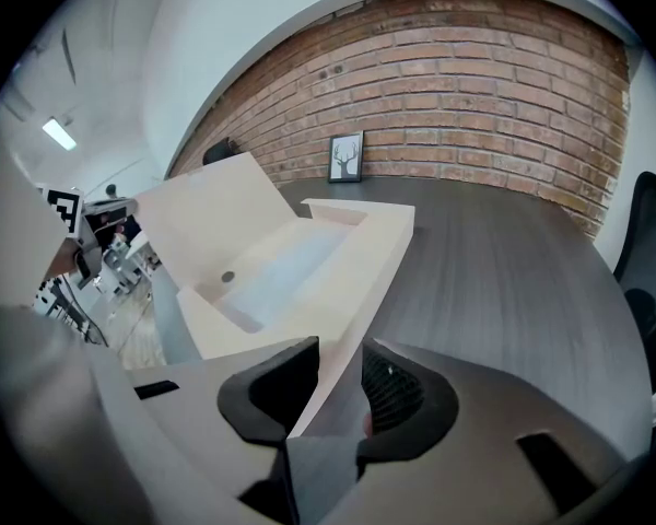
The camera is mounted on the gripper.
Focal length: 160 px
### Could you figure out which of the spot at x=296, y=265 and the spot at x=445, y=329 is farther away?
Farther: the spot at x=296, y=265

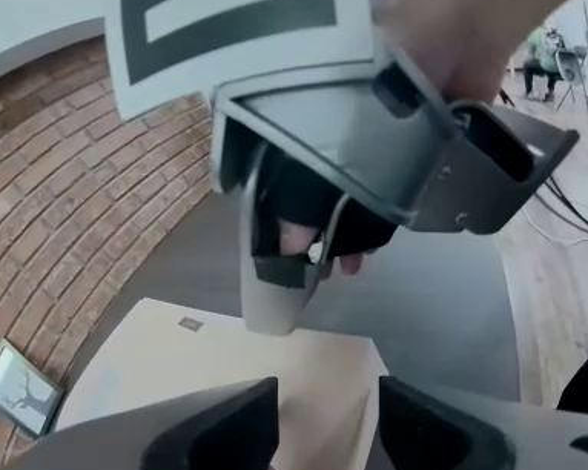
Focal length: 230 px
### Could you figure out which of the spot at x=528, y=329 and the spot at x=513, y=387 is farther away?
Farther: the spot at x=528, y=329

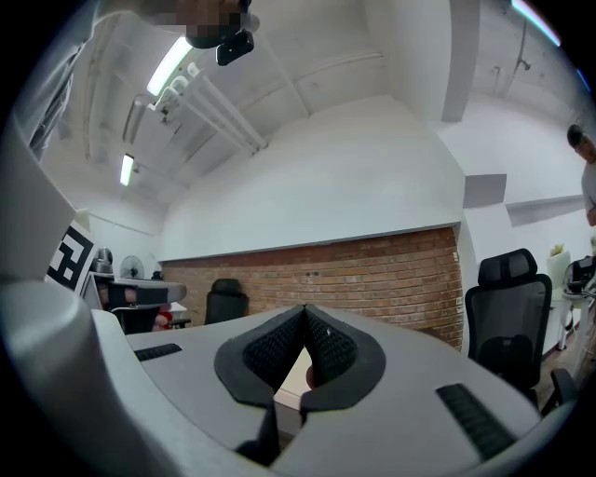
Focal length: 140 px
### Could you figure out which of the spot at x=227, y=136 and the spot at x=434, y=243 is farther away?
Farther: the spot at x=227, y=136

